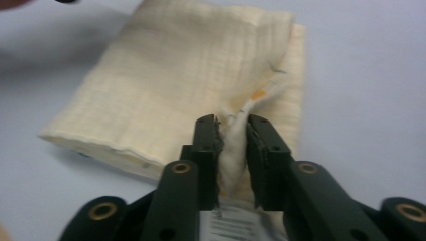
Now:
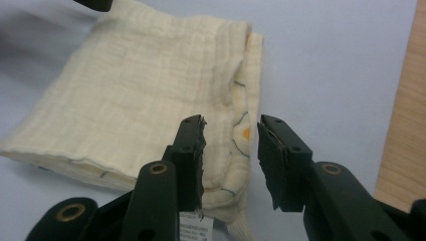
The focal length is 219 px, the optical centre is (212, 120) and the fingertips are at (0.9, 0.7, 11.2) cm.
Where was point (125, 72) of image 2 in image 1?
[164, 61]
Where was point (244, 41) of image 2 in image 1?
[288, 32]
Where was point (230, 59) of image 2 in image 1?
[272, 51]
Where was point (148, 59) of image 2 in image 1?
[187, 49]
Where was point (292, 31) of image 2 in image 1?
[337, 22]
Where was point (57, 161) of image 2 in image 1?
[100, 149]
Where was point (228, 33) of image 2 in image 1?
[271, 24]
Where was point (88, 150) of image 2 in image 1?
[131, 139]
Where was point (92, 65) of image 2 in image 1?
[133, 53]
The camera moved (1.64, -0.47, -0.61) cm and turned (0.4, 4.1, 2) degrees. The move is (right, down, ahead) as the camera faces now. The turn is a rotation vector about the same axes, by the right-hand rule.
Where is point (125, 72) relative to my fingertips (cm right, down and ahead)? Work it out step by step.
Match in image 1: (164, 61)
Lens distortion: small
With the camera's turn undone = (164, 61) rotated by (-0.4, -4.1, -2) degrees = (145, 64)
Disparity in x = 145 − 125 = 20 px
Pixels from centre = 145 − 212 = -67 px
Depth = (focal length × move right − pixels from centre × move ahead) ÷ disparity = (219 × 1.64 − (-67) × (-0.61)) ÷ 20 = (359.16 − 40.87) ÷ 20 = 318.29 ÷ 20 = 15.9 cm
Right of the camera = (x − centre x) × depth ÷ focal length = (125 − 212) × 15.9 ÷ 219 = -6.3 cm
Down from the camera = (y − centre y) × depth ÷ focal length = (72 − 120) × 15.9 ÷ 219 = -3.5 cm
From the fingertips = (right, down, depth) − fingertips = (-6.3, -3.5, 15.9) − (0.9, 0.7, 11.2) = (-7.2, -4.2, 4.7) cm
Between the fingers? no
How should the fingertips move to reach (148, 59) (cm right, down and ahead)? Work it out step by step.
Match in image 1: (187, 49)
Lens distortion: small
With the camera's turn undone = (187, 49) rotated by (-0.4, -4.1, -2) degrees = (169, 51)
Disparity in x = 169 − 148 = 21 px
Pixels from centre = 169 − 212 = -43 px
Depth = (focal length × move right − pixels from centre × move ahead) ÷ disparity = (219 × 1.64 − (-43) × (-0.61)) ÷ 21 = (359.16 − 26.23) ÷ 21 = 332.93 ÷ 21 = 15.9 cm
Right of the camera = (x − centre x) × depth ÷ focal length = (148 − 212) × 15.9 ÷ 219 = -4.6 cm
Down from the camera = (y − centre y) × depth ÷ focal length = (59 − 120) × 15.9 ÷ 219 = -4.4 cm
From the fingertips = (right, down, depth) − fingertips = (-4.6, -4.4, 15.9) − (0.9, 0.7, 11.2) = (-5.5, -5.1, 4.7) cm
Between the fingers? no
